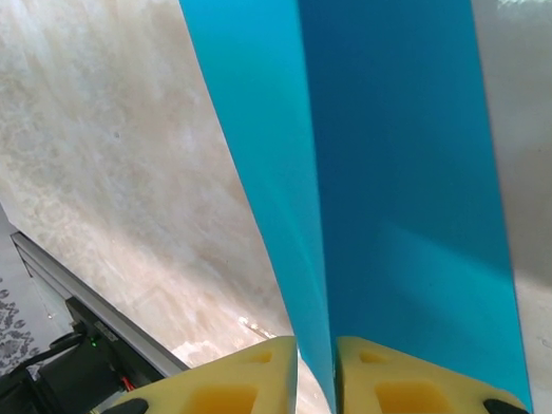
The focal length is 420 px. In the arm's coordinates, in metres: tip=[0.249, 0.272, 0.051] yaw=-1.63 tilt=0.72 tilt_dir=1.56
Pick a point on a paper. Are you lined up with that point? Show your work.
Paper: at (399, 151)
Where the gripper would land, going straight down: (403, 275)
Offset right in the image ≈ -0.004 m
Offset up in the image ≈ 0.037 m
Image right, in the arm's axes = (cos(yaw), sin(yaw)) = (cos(-1.63), sin(-1.63)) = (-0.059, -0.998)
Image up, in the arm's axes = (-sin(yaw), cos(yaw)) = (0.998, -0.059)
Move = offset right × image right + offset up × image up = -0.004 × (-0.059, -0.998) + 0.037 × (0.998, -0.059) = (0.037, 0.002) m
New position = tip + move = (0.249, 0.272) + (0.037, 0.002) = (0.286, 0.274) m
Length of the move = √(0.037² + 0.002²) = 0.037 m
Lined up (within 0.02 m)? 0.037 ≥ 0.02, so no
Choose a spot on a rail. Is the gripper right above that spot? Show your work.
Rail: at (105, 303)
Where the gripper would land, going straight down: (403, 275)
Offset right in the image ≈ -0.307 m
Offset up in the image ≈ -0.197 m
Image right, in the arm's axes = (cos(yaw), sin(yaw)) = (cos(-1.63), sin(-1.63)) = (-0.059, -0.998)
Image up, in the arm's axes = (-sin(yaw), cos(yaw)) = (0.998, -0.059)
Move = offset right × image right + offset up × image up = -0.307 × (-0.059, -0.998) + (-0.197) × (0.998, -0.059) = (-0.178, 0.318) m
New position = tip + move = (0.249, 0.272) + (-0.178, 0.318) = (0.071, 0.590) m
Length of the move = √((-0.178)² + 0.318²) = 0.364 m
Lined up (within 0.02 m)? 0.364 ≥ 0.02, so no
